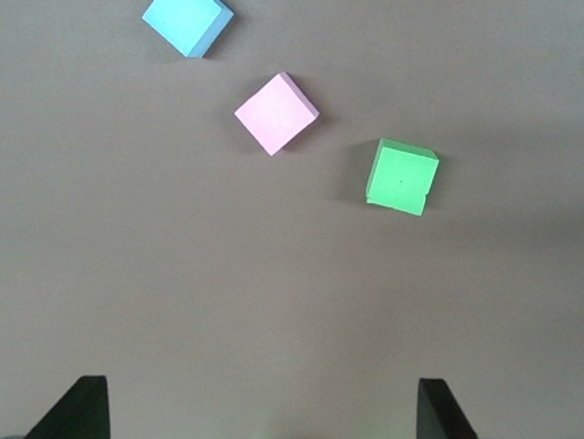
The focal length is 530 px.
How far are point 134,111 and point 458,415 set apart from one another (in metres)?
0.560

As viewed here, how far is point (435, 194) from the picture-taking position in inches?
23.81

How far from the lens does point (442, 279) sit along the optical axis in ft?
2.081

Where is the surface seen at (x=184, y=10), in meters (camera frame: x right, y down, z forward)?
(-0.106, -0.208, 0.516)

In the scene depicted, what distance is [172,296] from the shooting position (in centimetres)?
67.6

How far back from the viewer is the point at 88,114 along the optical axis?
2.026 ft

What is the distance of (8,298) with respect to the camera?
0.702 metres

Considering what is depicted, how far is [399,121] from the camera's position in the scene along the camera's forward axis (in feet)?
1.920

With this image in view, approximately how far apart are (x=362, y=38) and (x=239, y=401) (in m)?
0.489

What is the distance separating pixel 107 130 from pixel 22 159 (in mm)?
119

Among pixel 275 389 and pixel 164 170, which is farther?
pixel 275 389

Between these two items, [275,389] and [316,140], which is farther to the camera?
[275,389]

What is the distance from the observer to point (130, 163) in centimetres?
63.0

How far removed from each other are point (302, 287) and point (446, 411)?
52.8 centimetres

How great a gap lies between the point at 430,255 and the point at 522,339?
0.160 m

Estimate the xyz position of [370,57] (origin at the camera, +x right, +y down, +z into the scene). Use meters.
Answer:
(0.086, -0.177, 0.569)

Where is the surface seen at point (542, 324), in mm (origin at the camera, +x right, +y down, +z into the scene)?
(306, 128, 638)

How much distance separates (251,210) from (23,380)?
1.368 ft

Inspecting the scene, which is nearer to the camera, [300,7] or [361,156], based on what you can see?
[300,7]

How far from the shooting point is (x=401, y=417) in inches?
27.37

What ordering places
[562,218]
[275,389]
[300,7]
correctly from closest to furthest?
[300,7] < [562,218] < [275,389]

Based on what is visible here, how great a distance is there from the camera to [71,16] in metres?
0.587

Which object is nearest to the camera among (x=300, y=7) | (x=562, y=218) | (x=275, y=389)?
(x=300, y=7)
